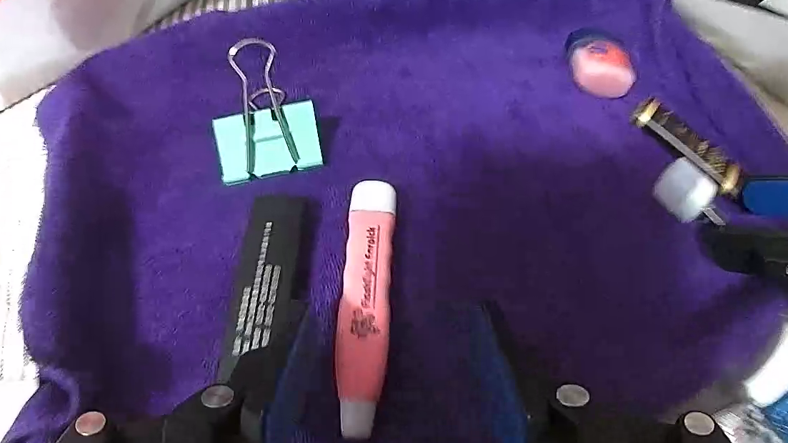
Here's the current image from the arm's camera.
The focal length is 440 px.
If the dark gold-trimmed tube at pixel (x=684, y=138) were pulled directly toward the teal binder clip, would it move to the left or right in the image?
Left
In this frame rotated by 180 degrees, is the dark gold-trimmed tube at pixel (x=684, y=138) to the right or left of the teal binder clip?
Left
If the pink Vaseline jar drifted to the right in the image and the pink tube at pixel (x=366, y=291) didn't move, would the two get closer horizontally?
No
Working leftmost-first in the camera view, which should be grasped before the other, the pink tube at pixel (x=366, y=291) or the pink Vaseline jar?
The pink tube
